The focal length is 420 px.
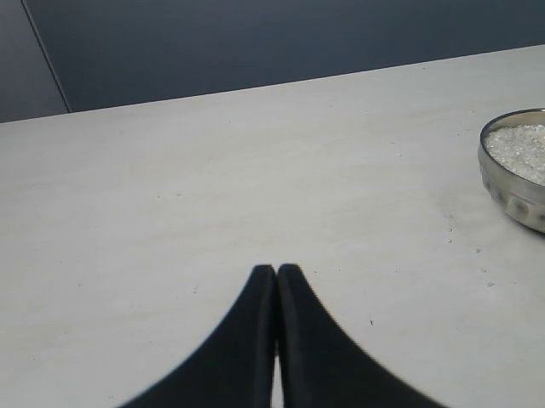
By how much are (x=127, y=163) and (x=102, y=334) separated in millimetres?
262

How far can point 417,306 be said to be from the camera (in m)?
0.32

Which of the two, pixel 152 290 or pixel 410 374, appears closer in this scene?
pixel 410 374

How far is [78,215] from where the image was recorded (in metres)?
0.45

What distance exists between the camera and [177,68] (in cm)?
91.9

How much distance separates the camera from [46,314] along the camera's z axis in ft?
1.13

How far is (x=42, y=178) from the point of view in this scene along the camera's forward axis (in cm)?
52.4

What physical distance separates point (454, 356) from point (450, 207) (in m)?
0.16

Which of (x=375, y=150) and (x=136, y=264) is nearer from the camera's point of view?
(x=136, y=264)

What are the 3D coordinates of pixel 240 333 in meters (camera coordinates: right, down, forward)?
(-0.006, 0.028, 0.081)

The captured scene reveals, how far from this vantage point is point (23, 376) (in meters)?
0.30

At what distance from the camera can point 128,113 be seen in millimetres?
669

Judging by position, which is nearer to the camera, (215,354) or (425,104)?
(215,354)

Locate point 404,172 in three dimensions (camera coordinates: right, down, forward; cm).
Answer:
(14.6, -1.3, 46.1)

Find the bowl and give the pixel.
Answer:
(513, 166)

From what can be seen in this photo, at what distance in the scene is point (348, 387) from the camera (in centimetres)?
6.2

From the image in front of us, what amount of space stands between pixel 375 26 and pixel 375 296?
74.4cm

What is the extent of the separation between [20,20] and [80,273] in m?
0.66
